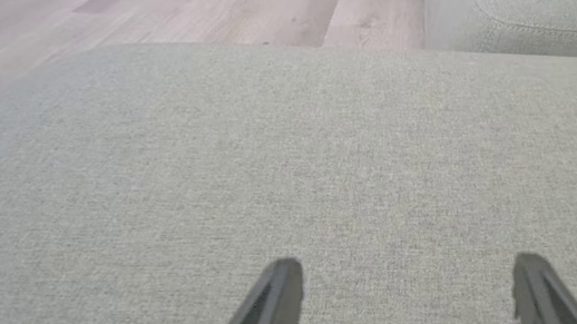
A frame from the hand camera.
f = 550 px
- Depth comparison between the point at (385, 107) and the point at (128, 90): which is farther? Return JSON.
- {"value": "point at (128, 90)"}
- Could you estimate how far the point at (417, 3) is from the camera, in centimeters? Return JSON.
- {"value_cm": 179.0}
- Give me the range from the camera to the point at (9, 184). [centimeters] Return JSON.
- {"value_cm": 31.7}
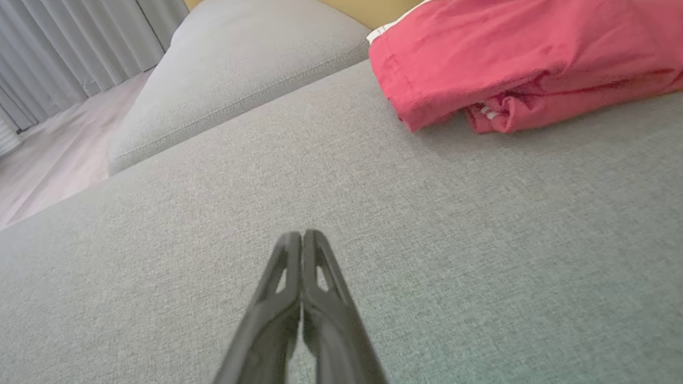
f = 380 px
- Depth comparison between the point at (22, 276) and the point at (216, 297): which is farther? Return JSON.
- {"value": "point at (22, 276)"}
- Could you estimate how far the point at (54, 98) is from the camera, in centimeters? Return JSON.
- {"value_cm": 343.9}
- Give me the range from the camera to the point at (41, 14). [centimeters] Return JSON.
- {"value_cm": 307.8}
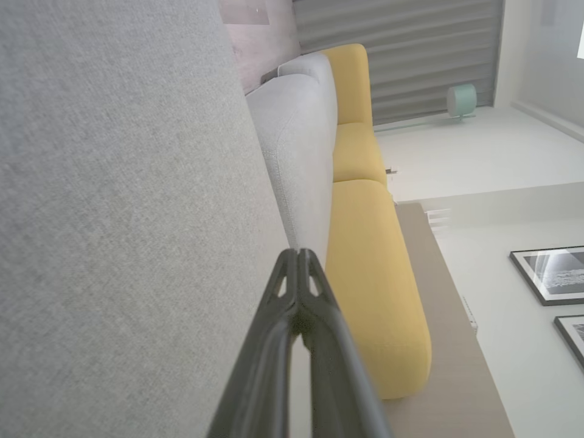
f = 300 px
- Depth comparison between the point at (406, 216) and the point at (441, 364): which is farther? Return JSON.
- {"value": "point at (406, 216)"}
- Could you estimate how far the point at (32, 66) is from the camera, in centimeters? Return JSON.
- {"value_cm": 12.3}
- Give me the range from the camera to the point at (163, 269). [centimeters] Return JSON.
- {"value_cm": 18.3}
